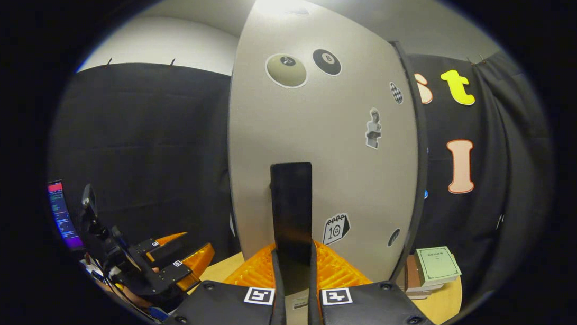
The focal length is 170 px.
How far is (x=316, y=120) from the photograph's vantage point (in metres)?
0.156

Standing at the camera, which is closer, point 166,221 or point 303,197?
point 303,197

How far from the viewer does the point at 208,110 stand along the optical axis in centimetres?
64.8

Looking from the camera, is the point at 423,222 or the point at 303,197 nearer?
the point at 303,197

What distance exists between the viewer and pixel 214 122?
26.39 inches

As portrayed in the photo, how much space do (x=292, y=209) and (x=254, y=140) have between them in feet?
0.219

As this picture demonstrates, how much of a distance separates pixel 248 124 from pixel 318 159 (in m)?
0.074

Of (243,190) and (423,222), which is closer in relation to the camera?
(243,190)

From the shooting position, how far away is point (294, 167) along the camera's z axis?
115mm

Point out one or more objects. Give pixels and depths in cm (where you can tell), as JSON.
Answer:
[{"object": "dark door handle", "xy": [291, 210], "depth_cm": 11.3}, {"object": "lit screen", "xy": [62, 215]}]

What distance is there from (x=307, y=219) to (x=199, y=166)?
0.646 m

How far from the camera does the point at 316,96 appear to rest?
0.514ft

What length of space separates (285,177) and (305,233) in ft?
0.171

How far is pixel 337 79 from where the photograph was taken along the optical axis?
170 mm

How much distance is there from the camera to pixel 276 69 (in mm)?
139

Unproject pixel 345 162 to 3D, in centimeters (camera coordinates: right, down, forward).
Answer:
(6.1, 0.0, 17.4)

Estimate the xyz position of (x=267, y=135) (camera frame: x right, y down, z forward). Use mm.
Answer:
(-17, -25, 135)

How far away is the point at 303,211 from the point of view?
0.116 meters
